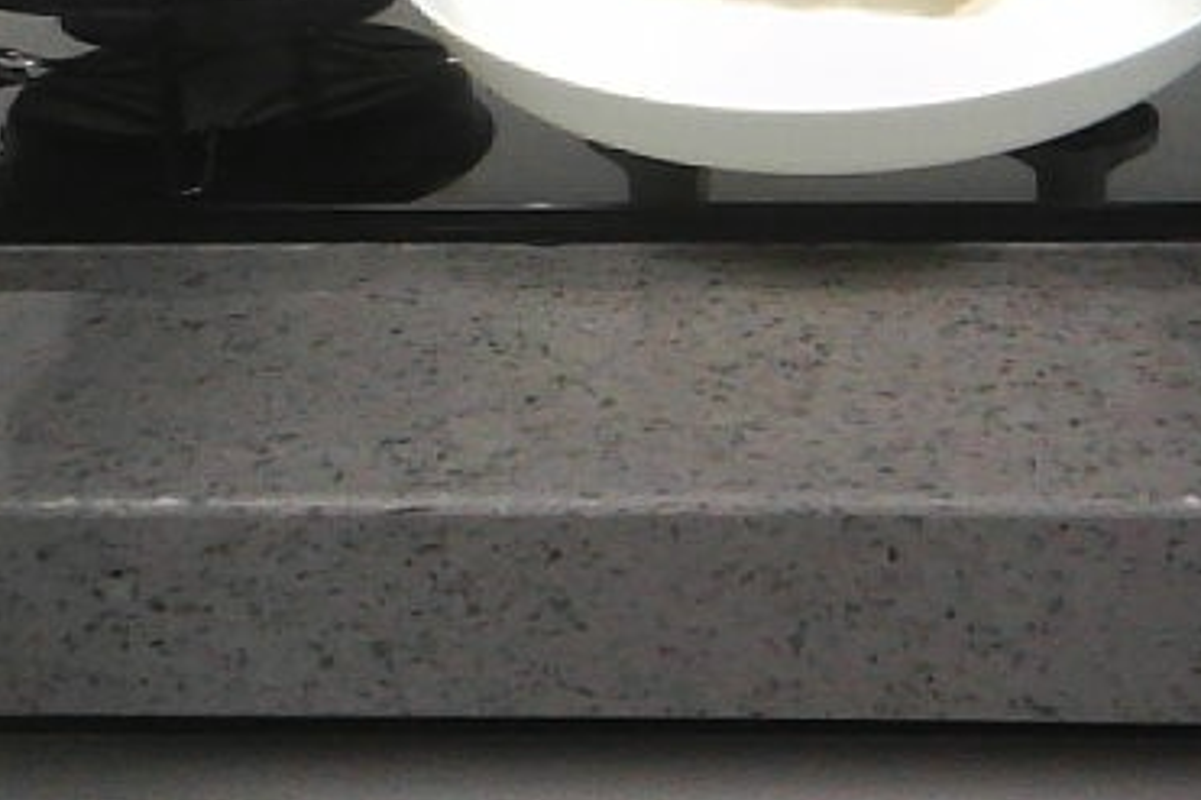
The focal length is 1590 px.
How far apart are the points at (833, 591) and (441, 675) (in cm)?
6.2
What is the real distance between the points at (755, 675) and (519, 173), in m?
0.652
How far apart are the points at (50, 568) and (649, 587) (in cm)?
8.9
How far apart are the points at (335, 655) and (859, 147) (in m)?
0.113
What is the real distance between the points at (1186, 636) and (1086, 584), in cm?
1.8
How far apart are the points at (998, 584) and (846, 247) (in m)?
0.092
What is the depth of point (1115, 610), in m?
0.237
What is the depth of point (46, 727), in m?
0.286
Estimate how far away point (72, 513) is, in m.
0.235
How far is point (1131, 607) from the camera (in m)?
0.237
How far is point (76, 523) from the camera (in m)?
0.235
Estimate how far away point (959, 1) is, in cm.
30.9
